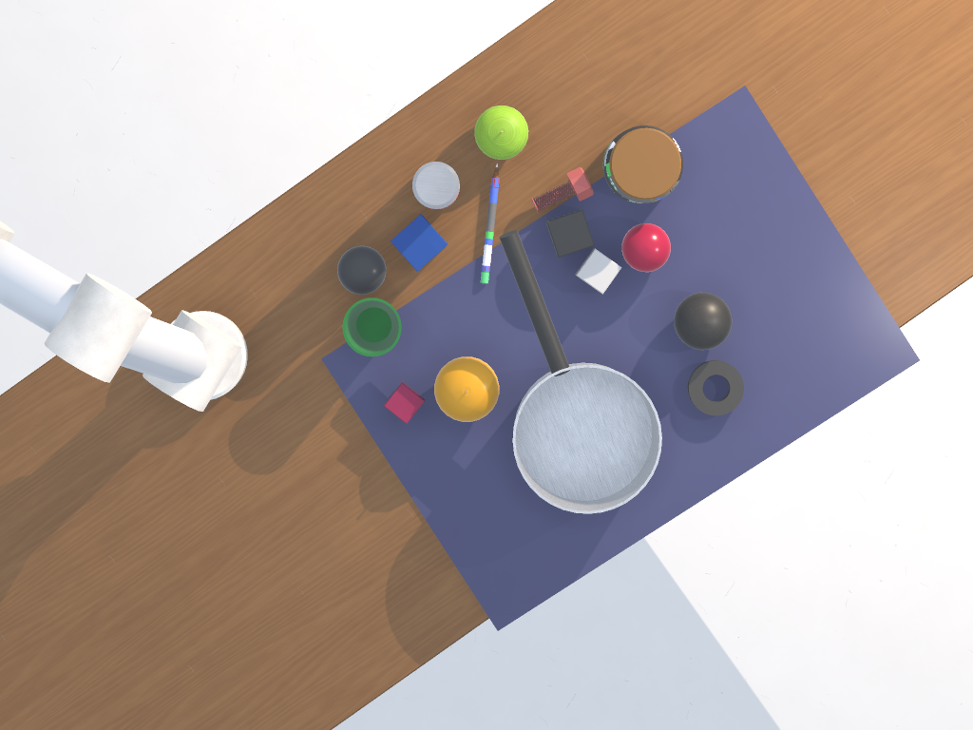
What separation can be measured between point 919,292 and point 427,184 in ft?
1.975

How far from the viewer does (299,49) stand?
392.6 cm

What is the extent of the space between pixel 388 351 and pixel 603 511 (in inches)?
12.06

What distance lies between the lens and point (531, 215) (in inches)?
129.58

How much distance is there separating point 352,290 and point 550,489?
1.084 feet

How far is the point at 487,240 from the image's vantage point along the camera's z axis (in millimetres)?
3281

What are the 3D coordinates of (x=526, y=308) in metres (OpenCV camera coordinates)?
(0.046, -0.064, 3.193)

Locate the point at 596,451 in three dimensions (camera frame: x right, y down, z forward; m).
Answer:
(0.128, 0.101, 3.300)

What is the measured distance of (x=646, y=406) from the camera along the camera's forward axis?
129.59 inches

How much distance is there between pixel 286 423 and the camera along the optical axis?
10.833ft

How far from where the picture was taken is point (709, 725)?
398.0 centimetres

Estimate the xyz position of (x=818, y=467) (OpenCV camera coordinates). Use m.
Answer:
(0.466, 0.143, 3.962)

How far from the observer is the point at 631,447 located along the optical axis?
10.826 feet

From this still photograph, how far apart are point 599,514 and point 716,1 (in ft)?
2.014

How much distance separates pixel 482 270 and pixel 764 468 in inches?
32.46

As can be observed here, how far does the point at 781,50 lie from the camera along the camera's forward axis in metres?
3.284

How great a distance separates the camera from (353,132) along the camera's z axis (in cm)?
393.3

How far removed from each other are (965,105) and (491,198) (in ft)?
1.848
